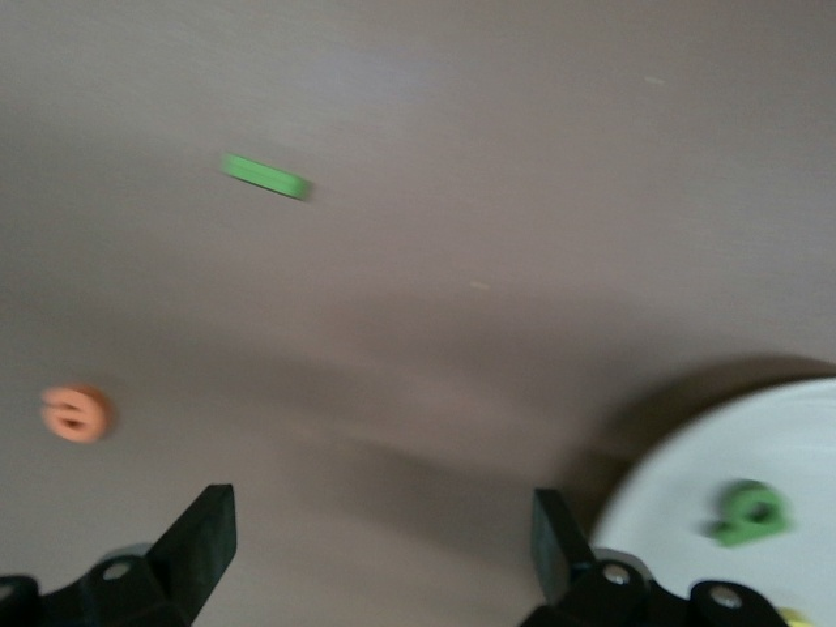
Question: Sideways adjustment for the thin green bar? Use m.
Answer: left: 0.06

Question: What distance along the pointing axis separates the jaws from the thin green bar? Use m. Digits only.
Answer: 0.05

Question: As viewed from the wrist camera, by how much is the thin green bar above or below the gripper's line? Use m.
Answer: up: 0.11

